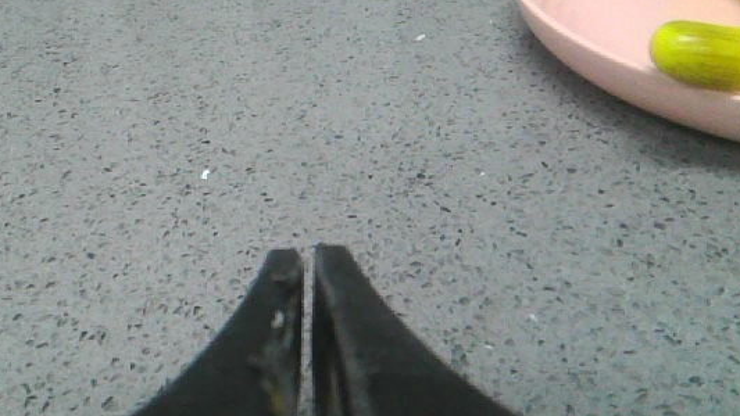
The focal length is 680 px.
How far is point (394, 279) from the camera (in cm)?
18.0
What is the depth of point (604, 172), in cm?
21.1
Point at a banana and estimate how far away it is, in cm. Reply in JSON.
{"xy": [700, 53], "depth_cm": 18.3}
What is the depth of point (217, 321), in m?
0.173
